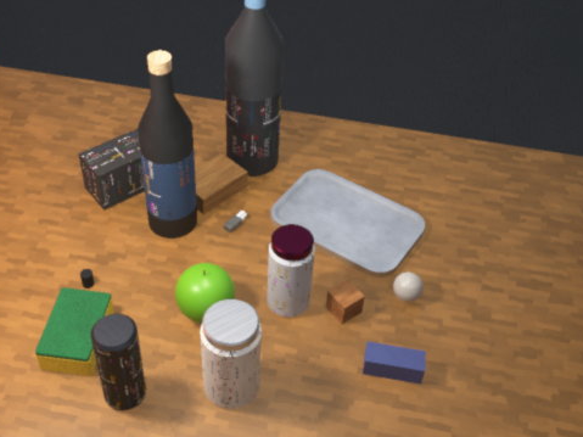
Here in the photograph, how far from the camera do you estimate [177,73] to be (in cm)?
271.3

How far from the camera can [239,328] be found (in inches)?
34.73

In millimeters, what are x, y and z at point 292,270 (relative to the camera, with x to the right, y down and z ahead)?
(1, 67, 991)

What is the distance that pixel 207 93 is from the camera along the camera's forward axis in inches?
103.92

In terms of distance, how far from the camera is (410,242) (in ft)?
3.810

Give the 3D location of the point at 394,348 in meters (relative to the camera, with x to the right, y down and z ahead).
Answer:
(0.133, 0.168, 1.004)

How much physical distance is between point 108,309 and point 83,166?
0.877ft

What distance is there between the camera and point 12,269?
1.101m

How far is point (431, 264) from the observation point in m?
1.149

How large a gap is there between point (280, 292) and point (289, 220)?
0.629 feet

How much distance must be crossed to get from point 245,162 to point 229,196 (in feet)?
0.215

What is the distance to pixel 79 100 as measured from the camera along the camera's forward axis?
138.8 centimetres

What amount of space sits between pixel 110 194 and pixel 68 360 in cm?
30.7

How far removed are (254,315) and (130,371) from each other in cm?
16.1

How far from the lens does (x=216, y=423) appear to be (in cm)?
94.9

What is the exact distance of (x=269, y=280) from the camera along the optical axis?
3.389 feet

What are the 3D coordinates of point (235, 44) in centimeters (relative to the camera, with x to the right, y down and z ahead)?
(-8.2, -25.3, 110.2)
